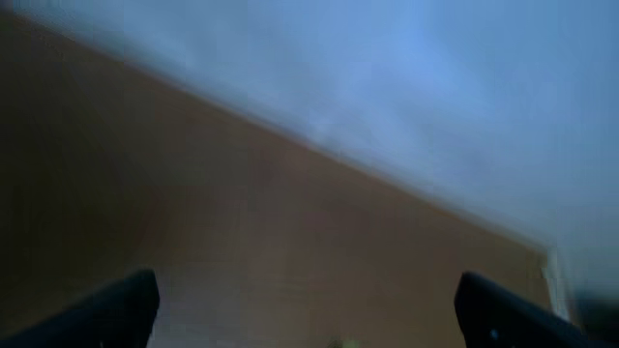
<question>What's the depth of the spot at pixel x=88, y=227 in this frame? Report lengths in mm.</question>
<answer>368 mm from the camera.</answer>
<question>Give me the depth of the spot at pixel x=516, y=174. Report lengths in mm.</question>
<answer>About 664 mm.</answer>
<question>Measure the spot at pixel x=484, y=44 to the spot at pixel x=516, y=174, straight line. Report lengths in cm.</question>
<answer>Close to 34.8 cm.</answer>
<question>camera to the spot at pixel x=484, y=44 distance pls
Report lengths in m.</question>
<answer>Roughly 0.445 m.</answer>
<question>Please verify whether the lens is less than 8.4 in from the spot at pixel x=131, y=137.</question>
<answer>No.</answer>
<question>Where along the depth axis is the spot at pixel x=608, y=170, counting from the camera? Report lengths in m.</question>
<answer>Depth: 0.620 m.</answer>
